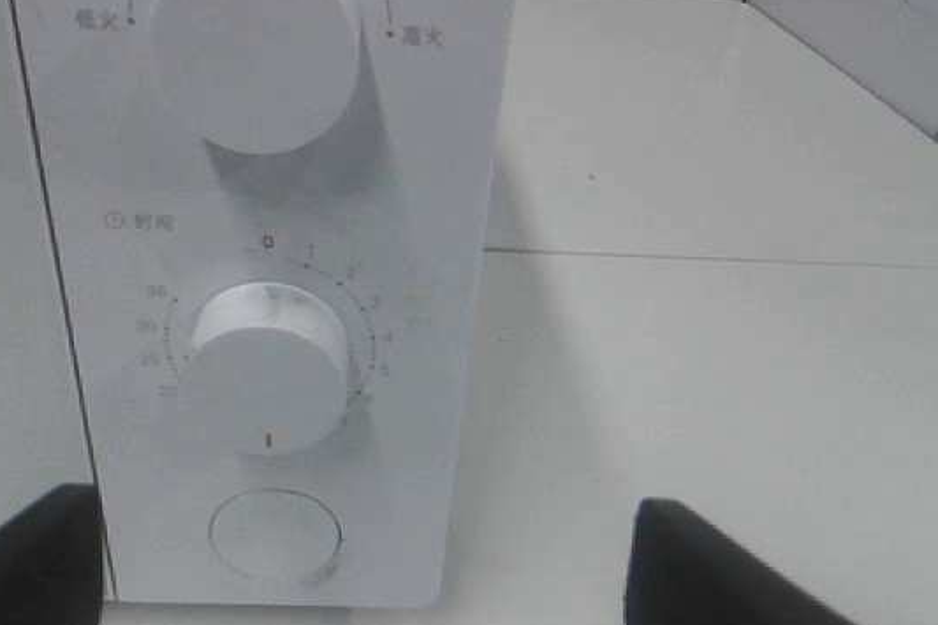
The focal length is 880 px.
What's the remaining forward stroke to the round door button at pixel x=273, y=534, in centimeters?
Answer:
10.3 centimeters
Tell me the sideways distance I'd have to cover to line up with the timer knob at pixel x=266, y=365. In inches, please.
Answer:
left 0.9 inches
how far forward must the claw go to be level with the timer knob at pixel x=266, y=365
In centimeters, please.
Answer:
7.2 centimeters
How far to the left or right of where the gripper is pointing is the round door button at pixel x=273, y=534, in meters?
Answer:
left 0.026 meters
